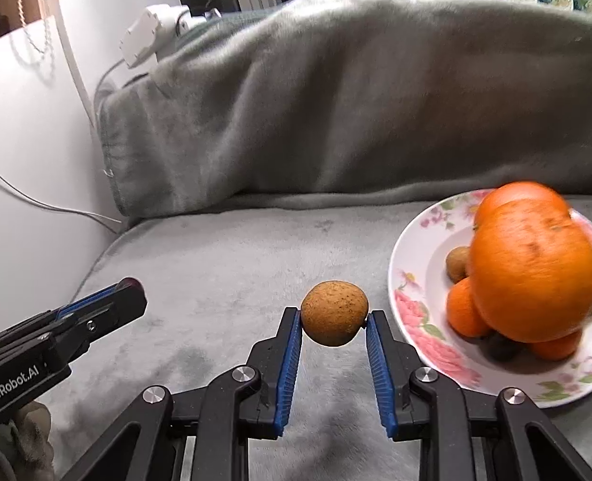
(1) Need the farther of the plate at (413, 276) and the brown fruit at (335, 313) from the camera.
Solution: the plate
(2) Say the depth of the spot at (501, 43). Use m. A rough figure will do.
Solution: ~0.16 meters
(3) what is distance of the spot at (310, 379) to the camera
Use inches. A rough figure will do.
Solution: ~7 inches
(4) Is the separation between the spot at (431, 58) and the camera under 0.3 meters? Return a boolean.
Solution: true
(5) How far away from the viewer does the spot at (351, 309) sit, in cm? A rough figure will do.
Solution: ~11 centimeters
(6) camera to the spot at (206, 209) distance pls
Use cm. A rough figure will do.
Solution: ~38 centimeters
